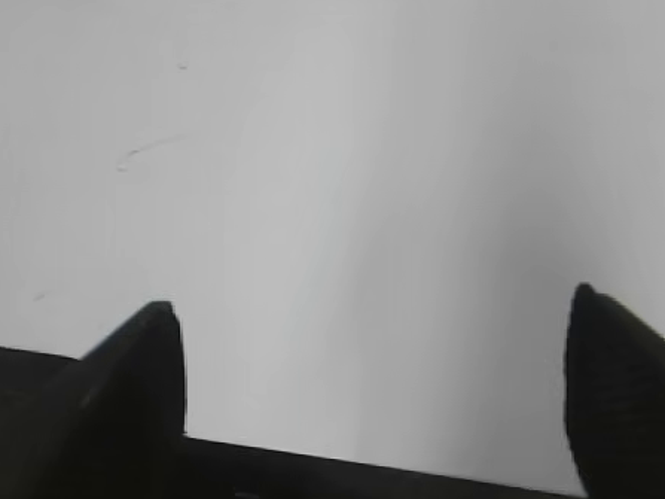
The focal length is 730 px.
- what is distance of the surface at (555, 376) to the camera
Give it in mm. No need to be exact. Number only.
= 317
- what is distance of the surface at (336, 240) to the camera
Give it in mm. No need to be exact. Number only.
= 338
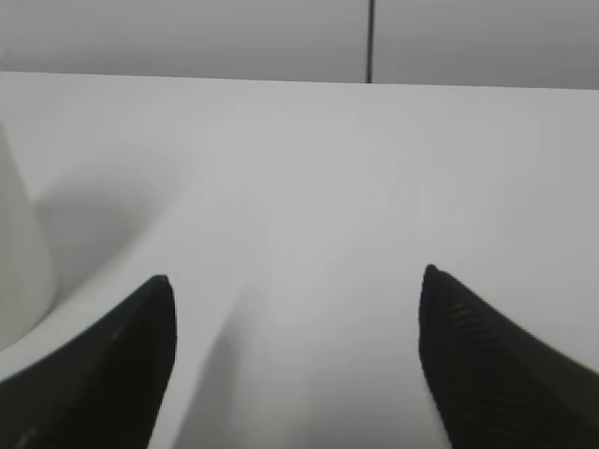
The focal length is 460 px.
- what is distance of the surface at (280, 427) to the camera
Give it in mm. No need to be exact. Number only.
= 136
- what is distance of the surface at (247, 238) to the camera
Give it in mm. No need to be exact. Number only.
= 206
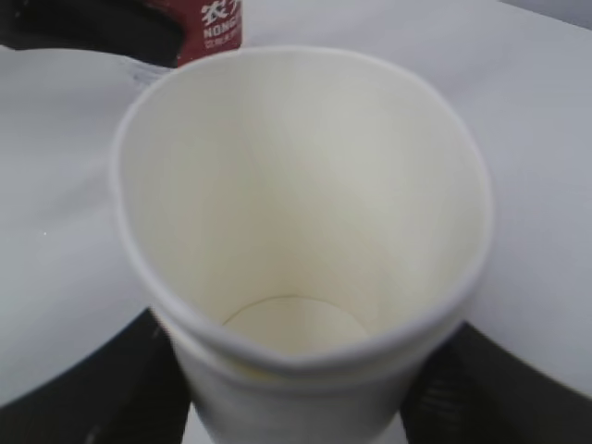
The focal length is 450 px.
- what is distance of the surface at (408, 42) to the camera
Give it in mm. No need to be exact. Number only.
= 371
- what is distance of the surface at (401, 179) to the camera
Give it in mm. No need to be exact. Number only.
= 109
